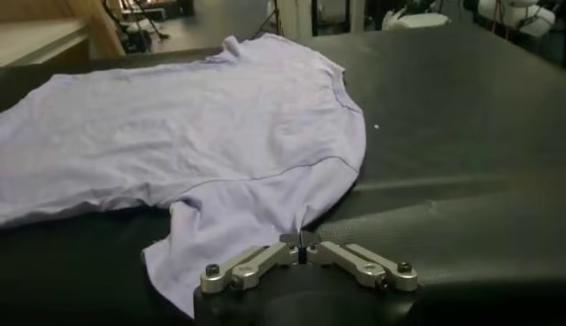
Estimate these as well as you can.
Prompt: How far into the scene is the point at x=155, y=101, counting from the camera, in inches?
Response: 17.1 inches.

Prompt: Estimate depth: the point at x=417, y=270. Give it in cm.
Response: 21.5 centimetres.

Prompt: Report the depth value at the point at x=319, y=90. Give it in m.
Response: 0.412 metres.

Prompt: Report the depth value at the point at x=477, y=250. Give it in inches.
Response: 8.8 inches.

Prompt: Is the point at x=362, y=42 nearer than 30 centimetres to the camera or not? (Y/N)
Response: N.

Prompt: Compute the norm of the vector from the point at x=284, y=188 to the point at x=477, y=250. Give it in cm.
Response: 16.2 centimetres.

